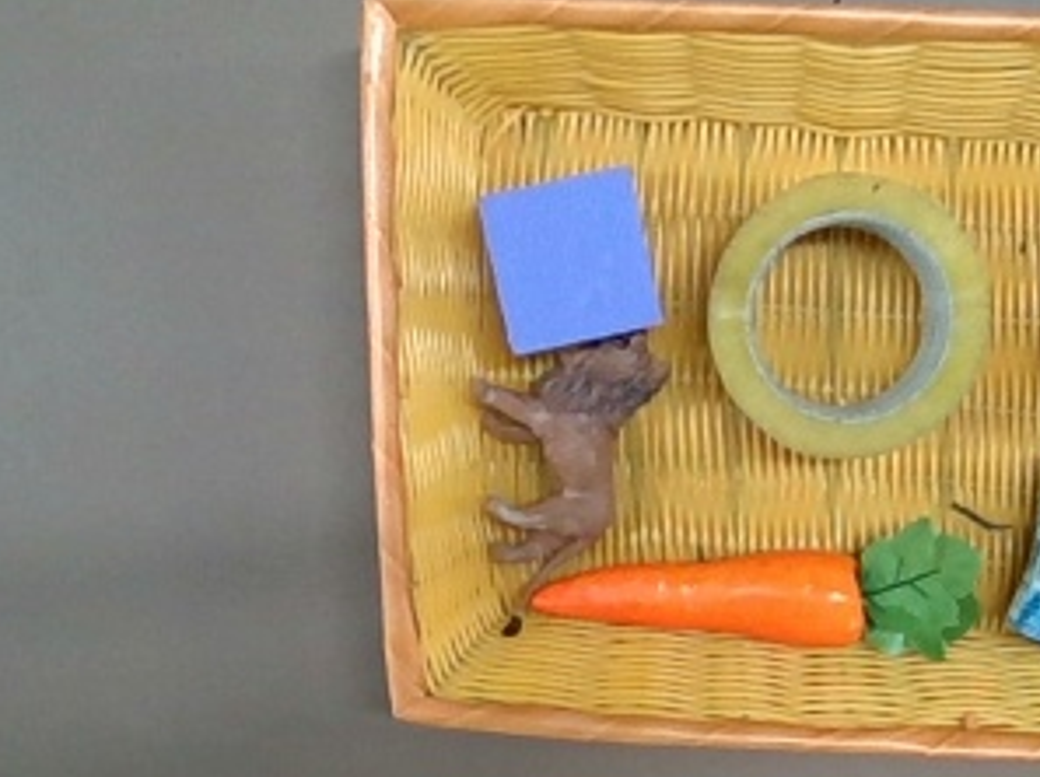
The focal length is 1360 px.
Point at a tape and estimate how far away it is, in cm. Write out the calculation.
Location: (884, 208)
Edge pixels: (709, 316), (989, 316)
Apparent size = 989 - 709 = 280 px
True size: about 11.1 cm
Distance from the camera = focal length * true size / apparent size = 1360 * 11.1 / 280 = 53.9 cm
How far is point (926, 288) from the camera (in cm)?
55.9
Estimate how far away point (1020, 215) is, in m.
0.573
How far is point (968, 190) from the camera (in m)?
0.571
